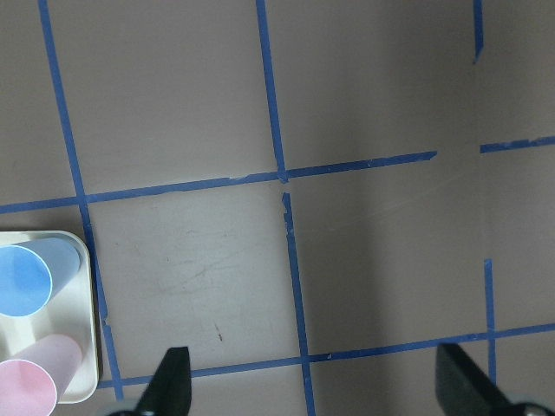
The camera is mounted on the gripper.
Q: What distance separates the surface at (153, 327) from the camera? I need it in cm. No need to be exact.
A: I'd estimate 50 cm.
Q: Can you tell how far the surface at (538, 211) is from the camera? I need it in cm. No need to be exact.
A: Roughly 49 cm.
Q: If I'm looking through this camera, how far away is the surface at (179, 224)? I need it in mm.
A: Around 482 mm.
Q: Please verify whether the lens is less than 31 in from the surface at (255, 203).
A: Yes
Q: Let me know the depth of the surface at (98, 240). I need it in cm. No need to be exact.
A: The depth is 48 cm.
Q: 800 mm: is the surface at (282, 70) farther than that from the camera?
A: No
